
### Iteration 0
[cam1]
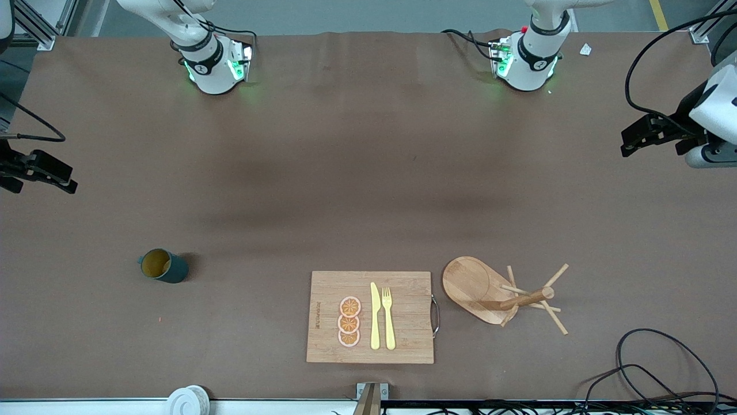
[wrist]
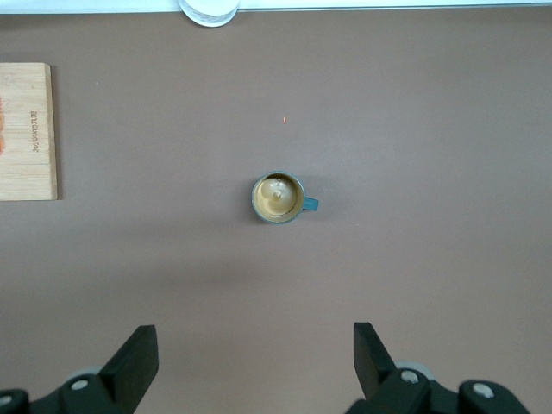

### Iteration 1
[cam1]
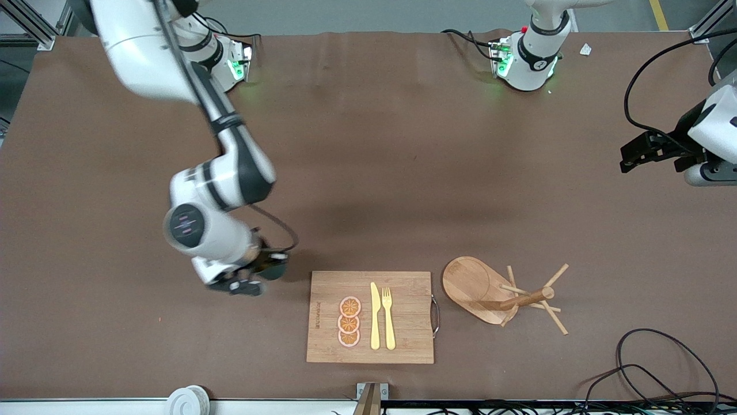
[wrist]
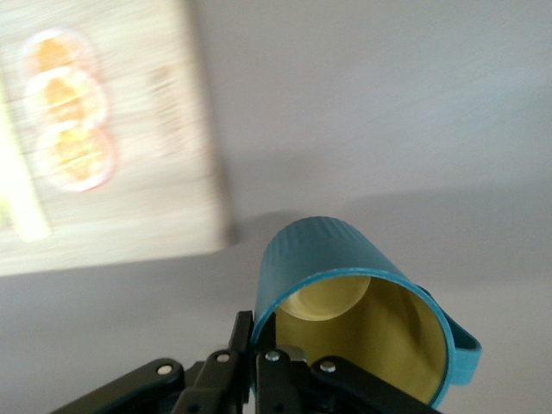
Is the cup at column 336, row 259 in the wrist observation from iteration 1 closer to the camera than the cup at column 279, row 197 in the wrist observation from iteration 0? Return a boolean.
True
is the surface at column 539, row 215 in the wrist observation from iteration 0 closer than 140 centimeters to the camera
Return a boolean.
True
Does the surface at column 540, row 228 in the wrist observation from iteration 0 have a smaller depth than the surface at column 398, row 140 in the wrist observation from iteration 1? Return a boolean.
False
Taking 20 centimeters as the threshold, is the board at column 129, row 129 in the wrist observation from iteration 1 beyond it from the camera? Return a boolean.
True
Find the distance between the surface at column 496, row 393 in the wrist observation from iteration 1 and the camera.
About 28.5 centimeters.
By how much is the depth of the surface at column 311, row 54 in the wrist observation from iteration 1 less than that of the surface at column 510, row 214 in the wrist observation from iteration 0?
34.9 centimeters.
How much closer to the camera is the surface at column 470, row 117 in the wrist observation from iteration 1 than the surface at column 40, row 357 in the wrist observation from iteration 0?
36.2 centimeters.
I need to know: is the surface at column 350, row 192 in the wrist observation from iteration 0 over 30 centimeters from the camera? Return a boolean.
True
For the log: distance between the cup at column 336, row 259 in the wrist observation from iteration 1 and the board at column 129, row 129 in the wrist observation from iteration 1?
About 20.8 centimeters.
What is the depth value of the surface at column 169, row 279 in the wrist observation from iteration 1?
About 30.6 centimeters.
